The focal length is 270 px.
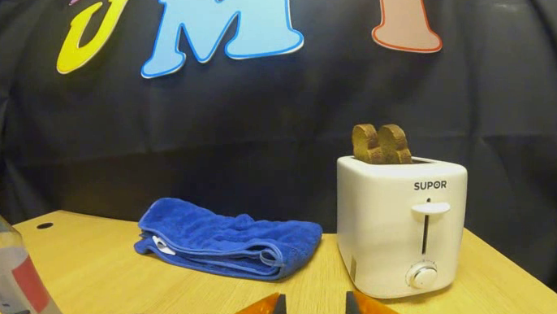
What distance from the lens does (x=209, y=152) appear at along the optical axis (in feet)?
1.610

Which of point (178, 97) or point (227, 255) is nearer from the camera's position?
point (227, 255)

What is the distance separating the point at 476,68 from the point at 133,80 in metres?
0.748

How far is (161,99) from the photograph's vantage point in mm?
496

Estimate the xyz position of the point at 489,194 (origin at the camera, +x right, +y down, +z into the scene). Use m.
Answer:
(0.417, 0.073, 0.385)

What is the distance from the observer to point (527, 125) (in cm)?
32.6

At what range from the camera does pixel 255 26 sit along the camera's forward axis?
45.3 cm

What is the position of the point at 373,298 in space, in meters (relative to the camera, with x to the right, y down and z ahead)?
(0.101, 0.175, 0.230)

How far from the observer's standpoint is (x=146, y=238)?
0.392m

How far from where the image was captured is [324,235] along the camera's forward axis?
0.451 m

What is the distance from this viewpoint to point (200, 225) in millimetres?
445

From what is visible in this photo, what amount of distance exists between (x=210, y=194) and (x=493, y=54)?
696 mm

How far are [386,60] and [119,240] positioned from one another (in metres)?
0.660

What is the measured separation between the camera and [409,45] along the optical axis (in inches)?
16.91

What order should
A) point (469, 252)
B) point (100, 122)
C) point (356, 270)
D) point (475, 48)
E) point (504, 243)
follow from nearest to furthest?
1. point (356, 270)
2. point (469, 252)
3. point (504, 243)
4. point (475, 48)
5. point (100, 122)

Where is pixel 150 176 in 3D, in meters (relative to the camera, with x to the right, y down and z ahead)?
(-0.282, 0.042, 0.516)

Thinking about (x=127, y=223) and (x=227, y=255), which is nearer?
(x=227, y=255)

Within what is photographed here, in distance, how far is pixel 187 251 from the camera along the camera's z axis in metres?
0.350

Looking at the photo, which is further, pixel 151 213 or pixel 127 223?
pixel 127 223

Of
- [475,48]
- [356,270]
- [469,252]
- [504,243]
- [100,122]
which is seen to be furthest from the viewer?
[100,122]

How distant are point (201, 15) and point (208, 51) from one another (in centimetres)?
11.9

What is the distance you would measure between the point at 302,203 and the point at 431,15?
54.6 centimetres

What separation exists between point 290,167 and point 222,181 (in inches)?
5.34
